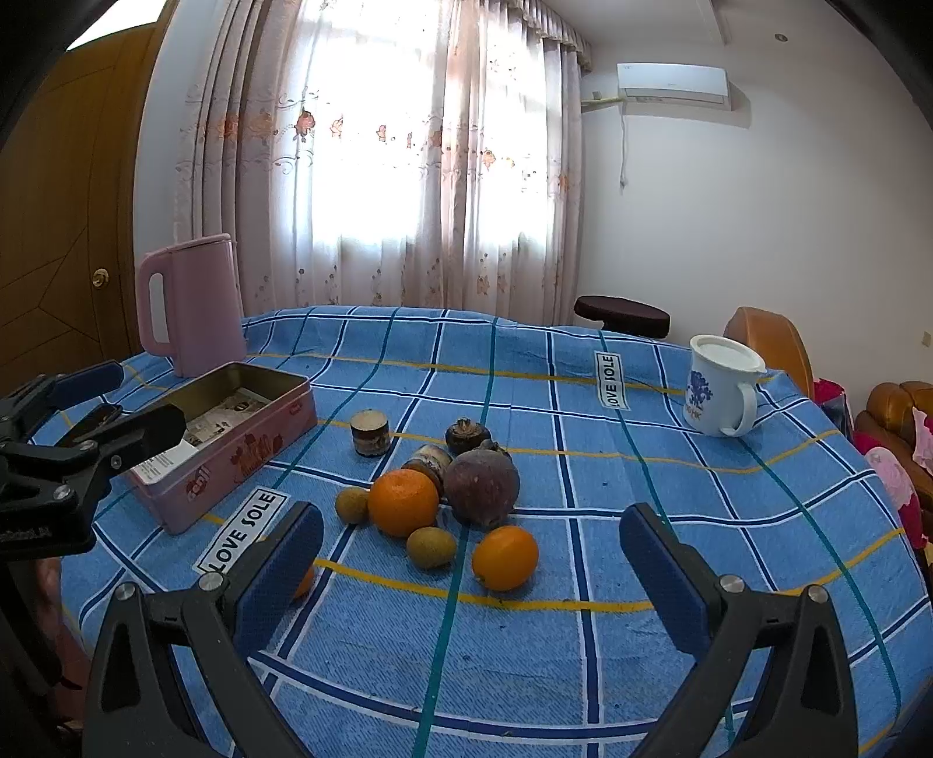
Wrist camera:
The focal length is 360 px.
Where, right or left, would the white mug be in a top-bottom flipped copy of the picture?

right

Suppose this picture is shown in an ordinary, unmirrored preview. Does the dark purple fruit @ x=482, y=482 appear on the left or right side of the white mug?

left

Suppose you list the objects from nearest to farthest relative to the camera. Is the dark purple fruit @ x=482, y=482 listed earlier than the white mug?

yes

